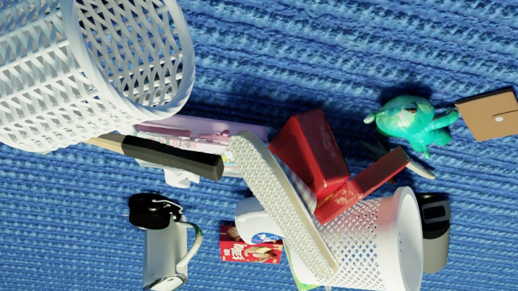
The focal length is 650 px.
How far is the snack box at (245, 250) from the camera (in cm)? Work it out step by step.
Opposite edges: (219, 242), (282, 245)
Actual size across the line of sight ≈ 14.1 cm
Size in pixels = √((282 − 219)² + (245 − 242)²) = 63 px
Depth = focal length × actual size / size in pixels = 650 × 14.1 / 63 = 145.5 cm
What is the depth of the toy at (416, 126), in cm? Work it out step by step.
Opposite edges: (385, 104), (451, 138)
Actual size across the line of sight ≈ 11.2 cm
Size in pixels = √((451 − 385)² + (138 − 104)²) = 74 px
Depth = focal length × actual size / size in pixels = 650 × 11.2 / 74 = 98.4 cm
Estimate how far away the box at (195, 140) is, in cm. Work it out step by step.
Opposite edges: (138, 123), (267, 141)
Actual size across the line of sight ≈ 20.5 cm
Size in pixels = √((267 − 138)² + (141 − 123)²) = 130 px
Depth = focal length × actual size / size in pixels = 650 × 20.5 / 130 = 102.5 cm
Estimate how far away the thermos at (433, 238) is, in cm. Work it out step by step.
Opposite edges: (432, 192), (440, 270)
Actual size across the line of sight ≈ 16.1 cm
Size in pixels = √((440 − 432)² + (270 − 192)²) = 78 px
Depth = focal length × actual size / size in pixels = 650 × 16.1 / 78 = 134.2 cm
